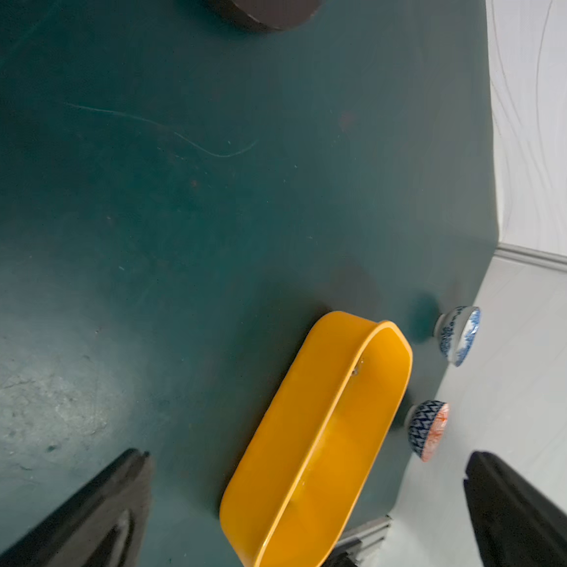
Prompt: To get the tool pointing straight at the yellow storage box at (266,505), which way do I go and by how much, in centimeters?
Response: Left: 3.3 cm, down: 16.8 cm.

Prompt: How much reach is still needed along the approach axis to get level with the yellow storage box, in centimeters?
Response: 9.3 cm.

